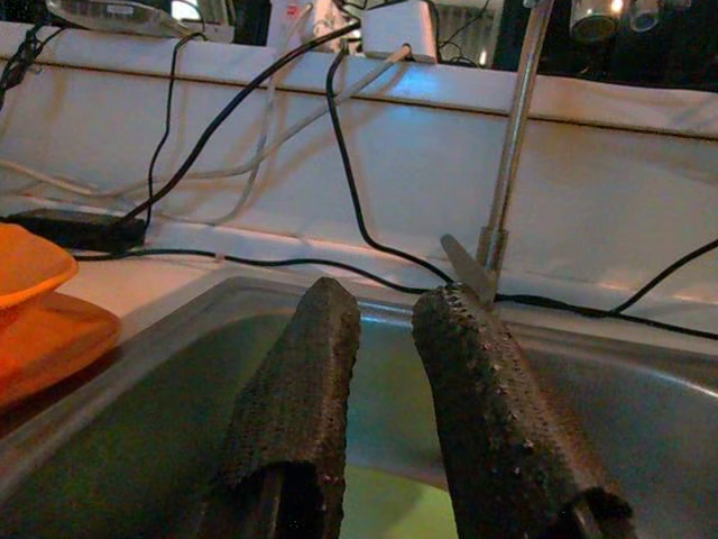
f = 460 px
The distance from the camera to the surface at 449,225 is 46 centimetres.
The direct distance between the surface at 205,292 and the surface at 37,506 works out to 23 centimetres.
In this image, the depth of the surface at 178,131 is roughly 48 centimetres.
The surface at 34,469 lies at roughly 20 centimetres from the camera.
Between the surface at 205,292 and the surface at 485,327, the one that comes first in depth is the surface at 485,327.
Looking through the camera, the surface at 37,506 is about 20 centimetres away.
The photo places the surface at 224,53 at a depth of 45 centimetres.
